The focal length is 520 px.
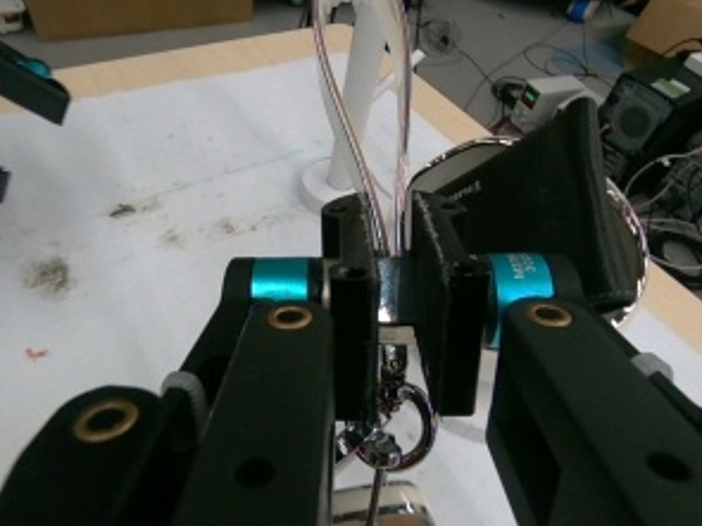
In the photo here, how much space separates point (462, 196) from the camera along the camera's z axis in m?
0.294

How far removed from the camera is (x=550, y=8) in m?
2.513

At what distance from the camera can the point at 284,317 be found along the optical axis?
76mm

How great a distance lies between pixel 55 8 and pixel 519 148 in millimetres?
1810

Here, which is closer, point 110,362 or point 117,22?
point 110,362

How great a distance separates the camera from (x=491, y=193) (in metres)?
0.274

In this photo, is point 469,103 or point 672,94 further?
point 469,103

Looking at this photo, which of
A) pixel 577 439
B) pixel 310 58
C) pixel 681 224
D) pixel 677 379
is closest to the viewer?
pixel 577 439

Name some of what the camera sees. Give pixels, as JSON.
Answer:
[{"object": "clear looped strap", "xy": [360, 113]}, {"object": "small shiny metal clasp", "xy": [389, 429]}]

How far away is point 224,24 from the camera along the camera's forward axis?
1.883 m

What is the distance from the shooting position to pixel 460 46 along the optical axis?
2.077 metres

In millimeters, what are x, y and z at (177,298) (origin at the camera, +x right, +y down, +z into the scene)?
(-105, 22, 311)

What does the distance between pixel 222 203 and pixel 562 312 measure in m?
0.326

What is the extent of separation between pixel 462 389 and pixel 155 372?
225 millimetres

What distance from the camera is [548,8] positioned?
251.0cm

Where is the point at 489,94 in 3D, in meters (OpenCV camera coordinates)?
(0.494, -0.606, 1.859)

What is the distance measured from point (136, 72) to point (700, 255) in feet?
4.922

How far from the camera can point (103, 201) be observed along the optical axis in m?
0.355
